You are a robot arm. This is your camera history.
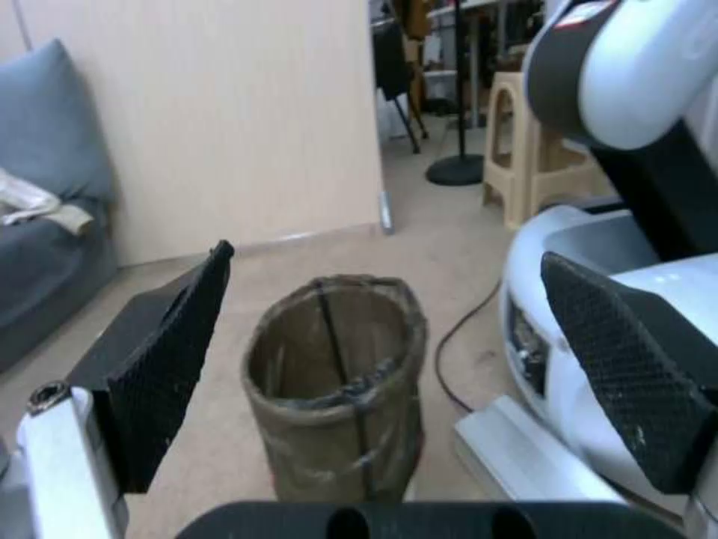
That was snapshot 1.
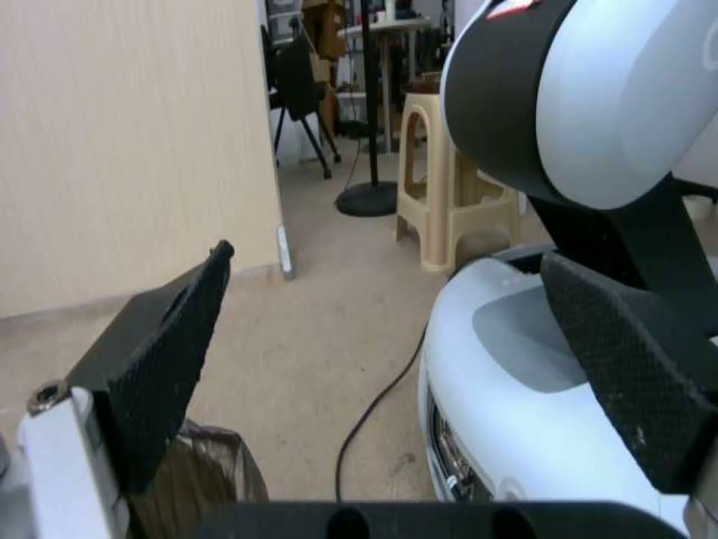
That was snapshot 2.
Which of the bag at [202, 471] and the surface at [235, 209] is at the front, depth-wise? The bag at [202, 471] sits closer.
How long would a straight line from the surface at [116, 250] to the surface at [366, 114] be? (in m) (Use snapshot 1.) About 1.16 meters apart.
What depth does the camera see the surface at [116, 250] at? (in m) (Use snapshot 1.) Roughly 1.55 meters.
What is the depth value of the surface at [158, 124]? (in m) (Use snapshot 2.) Close to 1.11 meters.
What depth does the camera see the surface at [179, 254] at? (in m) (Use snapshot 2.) Around 1.22 meters.
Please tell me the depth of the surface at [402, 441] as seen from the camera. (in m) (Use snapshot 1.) Somewhere near 0.43 meters.
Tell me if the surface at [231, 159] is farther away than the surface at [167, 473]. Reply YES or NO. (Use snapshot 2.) YES.
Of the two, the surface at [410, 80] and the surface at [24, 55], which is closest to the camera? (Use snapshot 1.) I'd say the surface at [24, 55].
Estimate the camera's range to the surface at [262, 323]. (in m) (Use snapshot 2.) That's 1.01 meters.
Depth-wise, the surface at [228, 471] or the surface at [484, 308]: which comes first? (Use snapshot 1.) Looks like the surface at [228, 471].
